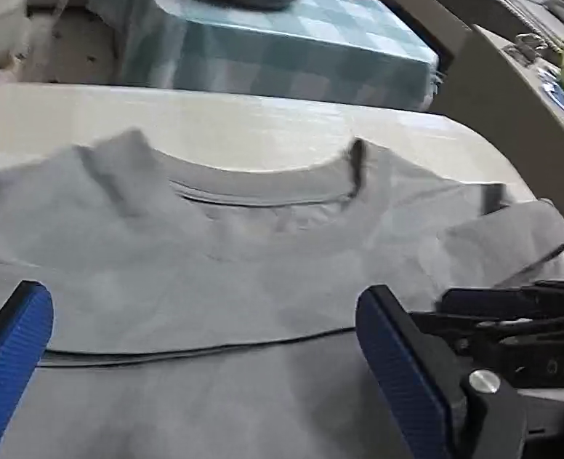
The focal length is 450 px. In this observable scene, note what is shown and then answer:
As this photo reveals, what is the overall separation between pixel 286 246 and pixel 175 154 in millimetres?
102

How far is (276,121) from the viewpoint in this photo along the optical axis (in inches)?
14.80

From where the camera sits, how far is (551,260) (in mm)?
360

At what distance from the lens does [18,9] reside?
87.2 cm

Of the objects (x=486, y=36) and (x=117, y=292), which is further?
(x=486, y=36)

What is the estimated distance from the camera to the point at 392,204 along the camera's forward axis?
349 millimetres

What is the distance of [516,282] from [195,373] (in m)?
0.260

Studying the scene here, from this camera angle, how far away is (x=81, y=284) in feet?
0.691

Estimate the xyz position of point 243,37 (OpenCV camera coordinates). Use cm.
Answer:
(-5.9, -31.8, 69.6)

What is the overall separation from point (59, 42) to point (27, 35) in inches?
4.11

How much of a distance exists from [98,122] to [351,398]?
24.9cm

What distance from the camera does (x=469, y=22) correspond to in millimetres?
1843

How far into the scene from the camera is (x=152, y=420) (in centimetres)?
18.0

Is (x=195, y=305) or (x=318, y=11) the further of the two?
(x=318, y=11)

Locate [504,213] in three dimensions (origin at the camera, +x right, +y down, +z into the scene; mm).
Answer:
(189, -8, 346)

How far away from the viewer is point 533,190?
61.1 cm

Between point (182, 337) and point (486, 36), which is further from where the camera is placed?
point (486, 36)

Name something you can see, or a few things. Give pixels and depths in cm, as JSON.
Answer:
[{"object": "grey T-shirt", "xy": [187, 438], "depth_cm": 18.0}]
